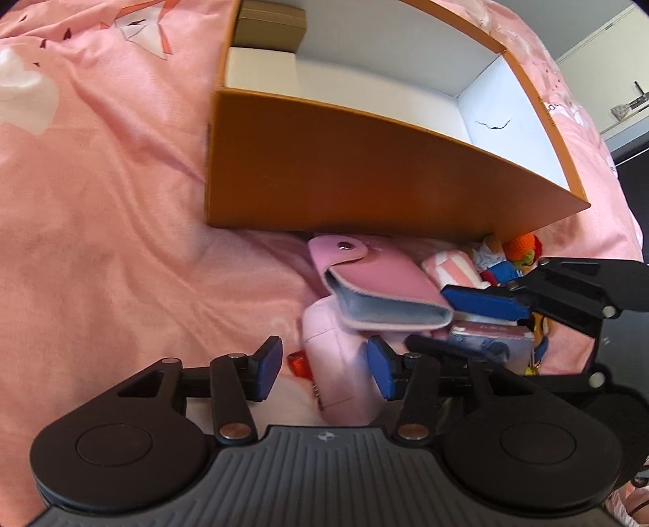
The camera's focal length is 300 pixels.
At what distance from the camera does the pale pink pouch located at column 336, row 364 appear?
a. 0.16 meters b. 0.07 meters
a

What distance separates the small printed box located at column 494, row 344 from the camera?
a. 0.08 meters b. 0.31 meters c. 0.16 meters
c

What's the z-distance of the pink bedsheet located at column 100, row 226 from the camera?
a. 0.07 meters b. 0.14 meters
b

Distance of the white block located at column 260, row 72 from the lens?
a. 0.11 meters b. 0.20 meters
b

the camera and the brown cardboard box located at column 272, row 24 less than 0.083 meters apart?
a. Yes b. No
b

